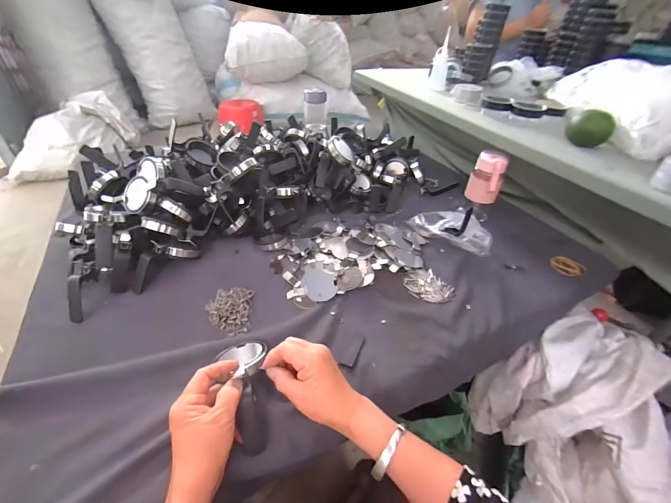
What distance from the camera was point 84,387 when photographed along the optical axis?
1.360 feet

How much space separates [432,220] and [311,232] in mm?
263

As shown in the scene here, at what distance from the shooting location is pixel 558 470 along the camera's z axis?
1.893 ft

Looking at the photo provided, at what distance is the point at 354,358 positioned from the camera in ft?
1.433

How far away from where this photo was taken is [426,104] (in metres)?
0.869

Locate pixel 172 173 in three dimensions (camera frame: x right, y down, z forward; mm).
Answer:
(-324, -154, 609)

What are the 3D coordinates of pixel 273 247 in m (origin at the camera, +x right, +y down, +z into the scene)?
(-0.125, -0.008, 0.615)

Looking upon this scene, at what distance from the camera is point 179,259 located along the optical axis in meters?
0.575

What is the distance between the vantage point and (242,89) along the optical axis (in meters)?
2.336

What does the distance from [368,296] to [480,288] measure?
0.202m

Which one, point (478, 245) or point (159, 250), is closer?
point (159, 250)

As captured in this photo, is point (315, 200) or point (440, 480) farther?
point (315, 200)

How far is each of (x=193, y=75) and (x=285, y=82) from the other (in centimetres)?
74.5

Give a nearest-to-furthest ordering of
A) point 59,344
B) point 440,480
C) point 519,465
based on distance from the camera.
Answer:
point 440,480 → point 59,344 → point 519,465

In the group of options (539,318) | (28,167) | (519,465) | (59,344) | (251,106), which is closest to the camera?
(59,344)

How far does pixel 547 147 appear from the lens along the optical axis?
2.138ft

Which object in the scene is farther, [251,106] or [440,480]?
[251,106]

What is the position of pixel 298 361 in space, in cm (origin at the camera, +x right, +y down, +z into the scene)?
(-4.1, 12.2, 34.2)

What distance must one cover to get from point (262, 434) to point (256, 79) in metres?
2.463

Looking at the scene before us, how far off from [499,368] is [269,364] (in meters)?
0.507

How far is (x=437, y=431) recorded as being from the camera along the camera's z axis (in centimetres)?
59.1

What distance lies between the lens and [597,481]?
57.7cm

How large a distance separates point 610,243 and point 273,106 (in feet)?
7.836
